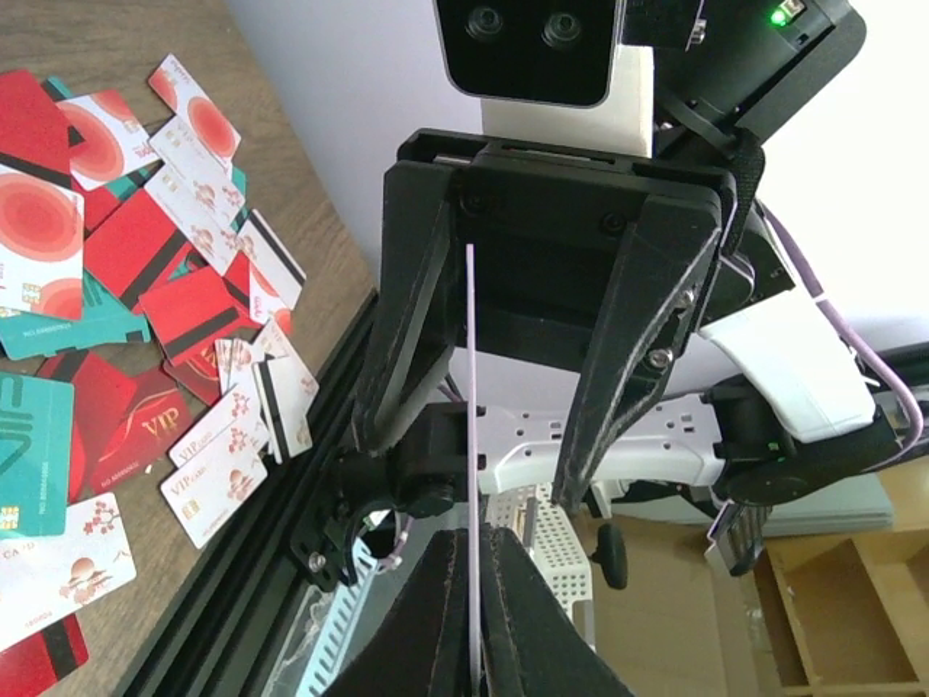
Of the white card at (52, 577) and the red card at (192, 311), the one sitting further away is the red card.
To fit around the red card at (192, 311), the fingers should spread 5.3 cm.
